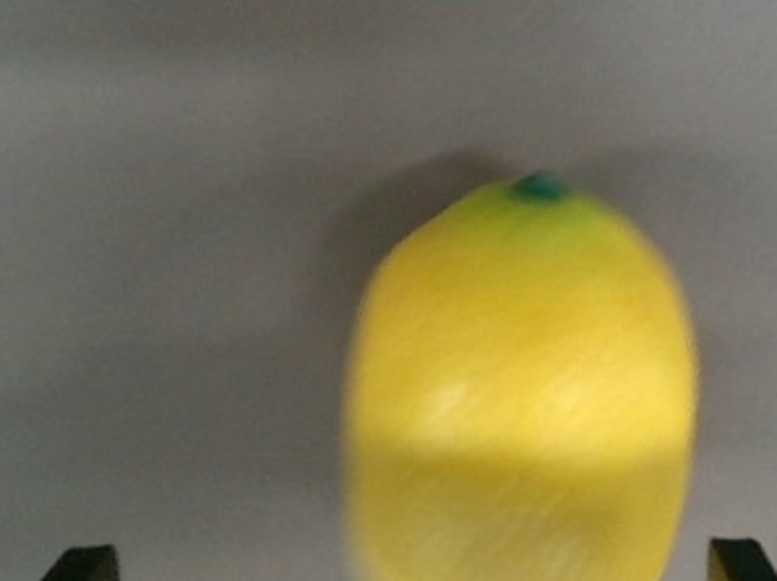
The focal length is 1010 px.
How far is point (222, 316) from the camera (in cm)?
20.8
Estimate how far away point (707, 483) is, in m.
0.22
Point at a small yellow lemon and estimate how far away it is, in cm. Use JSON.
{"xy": [522, 345], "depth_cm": 15.1}
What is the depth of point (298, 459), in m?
0.22
